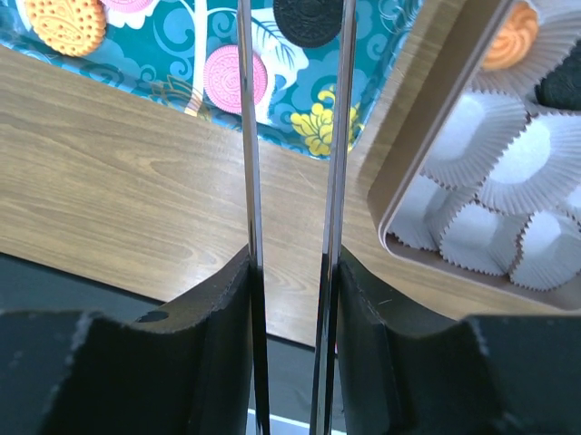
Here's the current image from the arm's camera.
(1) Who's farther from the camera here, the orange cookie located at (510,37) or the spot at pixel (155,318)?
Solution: orange cookie located at (510,37)
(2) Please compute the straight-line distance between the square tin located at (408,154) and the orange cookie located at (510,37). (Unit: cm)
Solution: 9.2
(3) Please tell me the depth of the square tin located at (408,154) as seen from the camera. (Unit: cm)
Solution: 23.7
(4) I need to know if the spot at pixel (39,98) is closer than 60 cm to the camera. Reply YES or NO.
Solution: YES.
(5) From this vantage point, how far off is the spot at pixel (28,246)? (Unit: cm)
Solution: 33.2
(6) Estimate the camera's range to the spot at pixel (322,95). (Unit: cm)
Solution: 25.1
